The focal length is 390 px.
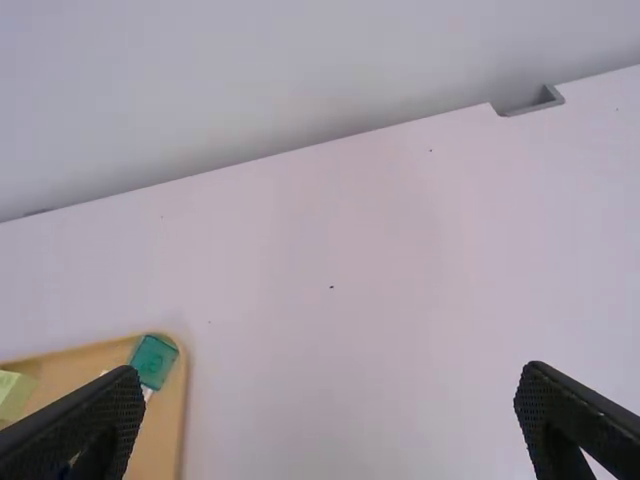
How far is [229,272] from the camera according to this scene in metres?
0.347

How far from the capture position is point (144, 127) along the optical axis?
0.413 metres

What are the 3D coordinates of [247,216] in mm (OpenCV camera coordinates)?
(-80, -27, 384)

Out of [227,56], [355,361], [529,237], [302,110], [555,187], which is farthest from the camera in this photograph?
[302,110]

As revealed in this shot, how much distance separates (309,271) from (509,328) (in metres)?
0.158

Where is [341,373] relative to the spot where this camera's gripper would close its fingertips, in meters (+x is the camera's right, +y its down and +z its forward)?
(0.009, 0.057, 0.179)

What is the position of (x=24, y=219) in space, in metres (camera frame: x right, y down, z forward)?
(-0.359, -0.029, 0.456)

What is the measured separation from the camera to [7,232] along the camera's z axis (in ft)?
1.468

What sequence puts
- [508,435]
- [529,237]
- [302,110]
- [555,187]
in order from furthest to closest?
[302,110] → [555,187] → [529,237] → [508,435]

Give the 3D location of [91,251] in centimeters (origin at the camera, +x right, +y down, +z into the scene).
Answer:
(-24.5, 0.8, 40.0)

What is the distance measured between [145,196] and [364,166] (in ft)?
0.809

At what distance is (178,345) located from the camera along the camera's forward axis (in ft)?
0.998

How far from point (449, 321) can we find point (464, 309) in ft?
0.048

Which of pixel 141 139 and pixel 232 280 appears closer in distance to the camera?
pixel 232 280

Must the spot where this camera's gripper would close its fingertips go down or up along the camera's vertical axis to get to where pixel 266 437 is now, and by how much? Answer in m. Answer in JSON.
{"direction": "down", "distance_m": 0.095}

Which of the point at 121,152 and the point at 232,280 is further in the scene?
the point at 121,152

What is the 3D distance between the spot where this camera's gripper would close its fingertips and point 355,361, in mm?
190

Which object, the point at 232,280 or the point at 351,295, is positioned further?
the point at 232,280

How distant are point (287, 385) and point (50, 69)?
0.353 m

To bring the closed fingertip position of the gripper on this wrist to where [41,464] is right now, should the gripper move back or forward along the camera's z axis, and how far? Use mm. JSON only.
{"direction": "back", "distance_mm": 32}

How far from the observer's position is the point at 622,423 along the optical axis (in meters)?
0.064

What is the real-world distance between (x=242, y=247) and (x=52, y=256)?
0.217 metres

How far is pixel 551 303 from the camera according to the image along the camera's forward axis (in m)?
0.273

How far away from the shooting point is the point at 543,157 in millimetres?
352

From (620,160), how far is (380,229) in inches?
8.45

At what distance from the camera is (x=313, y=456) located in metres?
0.247

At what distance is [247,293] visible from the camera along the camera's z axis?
13.01 inches
